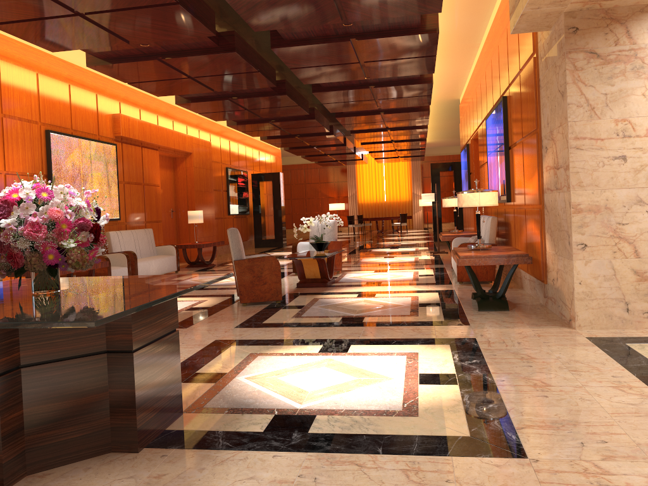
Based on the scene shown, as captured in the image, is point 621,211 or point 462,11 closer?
point 621,211

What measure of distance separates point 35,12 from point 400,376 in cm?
507

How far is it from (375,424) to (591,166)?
3.15 metres

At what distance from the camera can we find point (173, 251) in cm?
1136

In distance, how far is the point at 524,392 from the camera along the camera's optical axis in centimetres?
332

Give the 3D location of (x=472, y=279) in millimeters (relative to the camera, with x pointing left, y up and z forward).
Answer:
(-1578, -625, 5962)

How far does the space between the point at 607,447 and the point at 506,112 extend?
19.1ft

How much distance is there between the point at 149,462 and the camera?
258cm

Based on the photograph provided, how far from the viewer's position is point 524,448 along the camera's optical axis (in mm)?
2553

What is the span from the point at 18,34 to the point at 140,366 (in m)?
5.24

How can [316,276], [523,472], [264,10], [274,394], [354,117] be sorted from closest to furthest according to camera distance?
[523,472] < [274,394] < [264,10] < [316,276] < [354,117]

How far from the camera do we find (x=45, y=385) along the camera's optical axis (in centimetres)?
256

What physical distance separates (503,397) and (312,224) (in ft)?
18.5

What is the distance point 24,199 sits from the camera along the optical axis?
284cm

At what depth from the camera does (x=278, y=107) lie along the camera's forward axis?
1145 cm

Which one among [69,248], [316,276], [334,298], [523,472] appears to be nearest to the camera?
[523,472]

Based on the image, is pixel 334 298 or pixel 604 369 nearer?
pixel 604 369

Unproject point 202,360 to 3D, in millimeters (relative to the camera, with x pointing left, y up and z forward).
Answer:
(954, -1095, 4391)

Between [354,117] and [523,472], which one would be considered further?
[354,117]

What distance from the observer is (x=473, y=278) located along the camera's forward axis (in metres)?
5.95

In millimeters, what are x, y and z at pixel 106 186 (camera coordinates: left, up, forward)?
(3975, 626, 10255)

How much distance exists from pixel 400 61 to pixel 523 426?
6.44m

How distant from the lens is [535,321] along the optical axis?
207 inches
